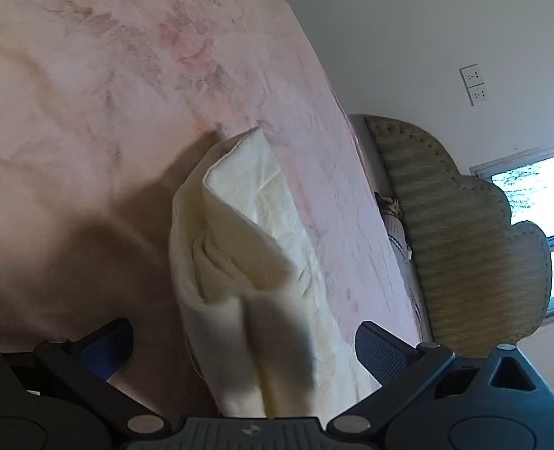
Please report the distance between the lens and the bed near 18,136. Round it. Write none for anything that's not in the picture.
Answer:
approximately 0.10 m
Between pixel 320,78 and pixel 372,215, how far is it? Round it.
Answer:
approximately 0.28 m
Could you estimate how far pixel 153,262 is from the camera? Round it.
Answer:
approximately 0.16 m
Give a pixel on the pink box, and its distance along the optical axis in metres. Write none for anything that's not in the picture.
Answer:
none
